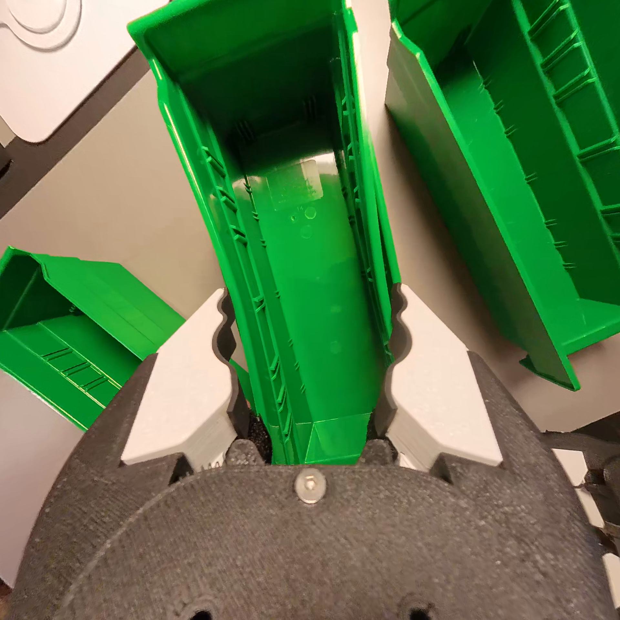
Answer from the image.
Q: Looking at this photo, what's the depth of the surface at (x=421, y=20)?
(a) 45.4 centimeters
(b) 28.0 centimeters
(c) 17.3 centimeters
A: c
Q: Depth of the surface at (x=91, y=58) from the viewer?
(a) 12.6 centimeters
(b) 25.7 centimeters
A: b
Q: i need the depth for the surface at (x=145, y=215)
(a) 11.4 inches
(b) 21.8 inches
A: a
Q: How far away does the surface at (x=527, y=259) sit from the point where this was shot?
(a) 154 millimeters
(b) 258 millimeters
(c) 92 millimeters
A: b
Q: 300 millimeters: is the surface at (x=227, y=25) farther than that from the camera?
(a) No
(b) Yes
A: a
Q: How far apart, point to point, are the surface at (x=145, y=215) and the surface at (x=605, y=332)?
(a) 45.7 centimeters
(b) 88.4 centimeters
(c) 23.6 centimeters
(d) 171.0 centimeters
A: a
